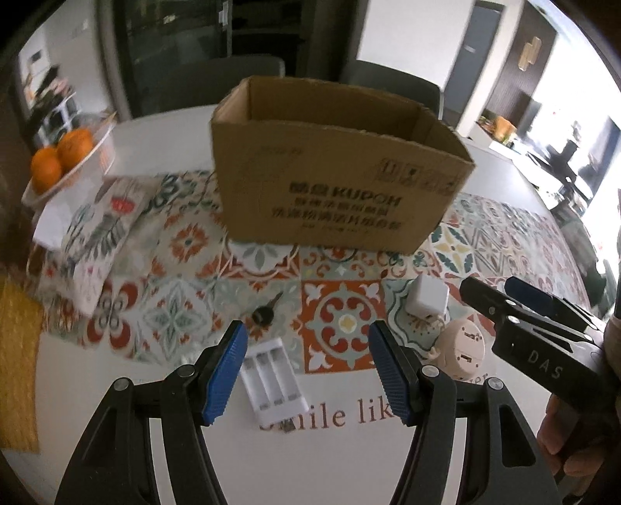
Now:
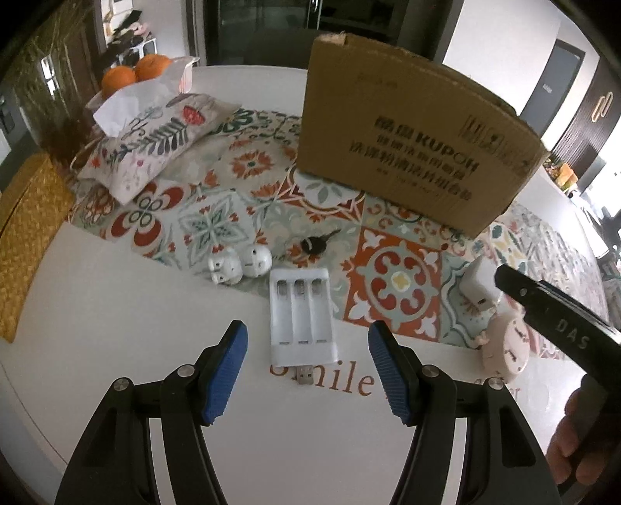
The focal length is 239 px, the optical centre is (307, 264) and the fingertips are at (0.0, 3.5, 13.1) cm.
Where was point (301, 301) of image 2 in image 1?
[266, 370]
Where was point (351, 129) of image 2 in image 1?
[268, 198]
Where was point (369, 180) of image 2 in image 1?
[298, 235]
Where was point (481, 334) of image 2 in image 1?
[431, 350]
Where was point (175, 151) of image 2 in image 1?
[117, 246]
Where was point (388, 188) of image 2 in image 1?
[318, 237]
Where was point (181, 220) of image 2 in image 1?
[145, 317]
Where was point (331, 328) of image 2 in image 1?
[297, 385]
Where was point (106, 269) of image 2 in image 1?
[98, 375]
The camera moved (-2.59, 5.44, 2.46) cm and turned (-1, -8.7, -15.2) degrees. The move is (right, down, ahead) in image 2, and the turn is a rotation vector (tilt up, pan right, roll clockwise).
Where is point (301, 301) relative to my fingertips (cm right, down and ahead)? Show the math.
Match in image 1: (266, 370)
Lens distortion: too large to triangulate
Depth by eye ≈ 18.4 cm
Right of the camera = (x − centre x) × depth / focal length = (301 − 307) × 18.4 / 239 = -0.5 cm
Down from the camera = (y − centre y) × depth / focal length = (301 − 264) × 18.4 / 239 = 2.8 cm
Offset = (right, down, depth) − fingertips = (-0.5, 2.8, 18.4) − (0.0, 3.5, 13.1) = (-0.5, -0.7, 5.3) cm
If I closed now, would that point be between the fingertips? no
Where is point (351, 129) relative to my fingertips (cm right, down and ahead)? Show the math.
Match in image 1: (268, 198)
Lens distortion: too large to triangulate
Depth by eye ≈ 18.7 cm
Right of the camera ≈ 3.9 cm
Down from the camera ≈ -12.1 cm
Offset = (right, down, depth) − fingertips = (3.9, -12.1, 18.7) − (0.0, 3.5, 13.1) = (3.9, -15.6, 5.6) cm
If I closed now, would that point be between the fingertips? no
